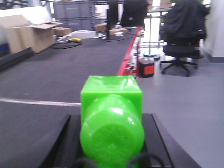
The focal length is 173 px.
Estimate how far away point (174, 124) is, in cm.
182.1
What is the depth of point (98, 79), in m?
0.124
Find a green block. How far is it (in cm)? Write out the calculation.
Location: (111, 105)
Edges: (81, 121), (141, 121)
Apparent size = 141 - 81 = 60 px
Actual size: about 3.2 cm
Distance = focal length * actual size / apparent size = 173 * 3.2 / 60 = 9.2 cm
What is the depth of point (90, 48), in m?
1.780
